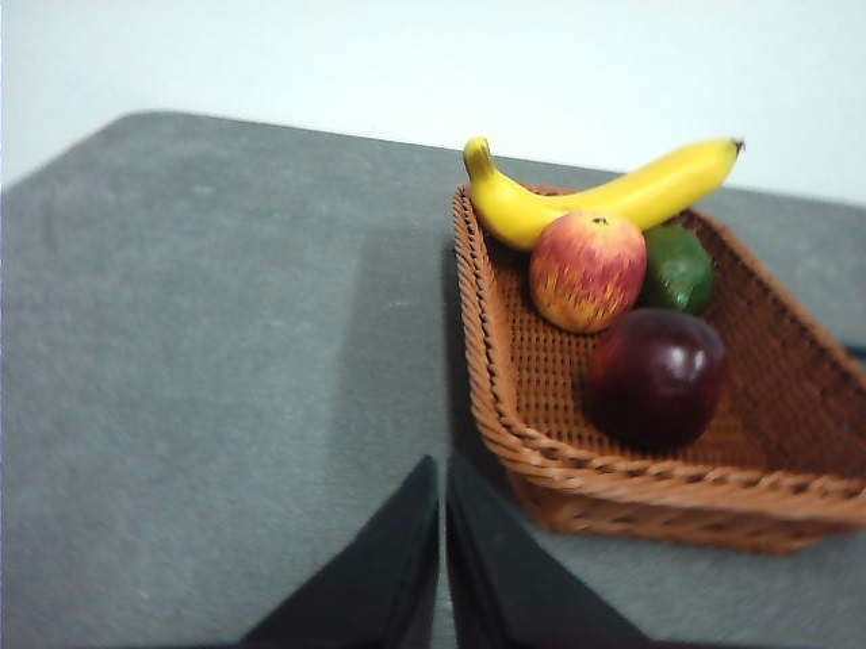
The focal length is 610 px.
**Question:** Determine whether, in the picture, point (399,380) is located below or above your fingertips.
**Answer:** Above

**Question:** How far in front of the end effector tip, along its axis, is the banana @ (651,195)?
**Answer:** 12.3 inches

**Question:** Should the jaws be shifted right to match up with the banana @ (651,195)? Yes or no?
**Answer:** Yes

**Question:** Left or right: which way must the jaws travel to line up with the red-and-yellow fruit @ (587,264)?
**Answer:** Right

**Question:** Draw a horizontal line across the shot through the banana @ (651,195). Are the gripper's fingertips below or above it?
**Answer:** Below

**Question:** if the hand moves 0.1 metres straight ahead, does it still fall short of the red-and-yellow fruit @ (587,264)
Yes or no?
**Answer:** Yes

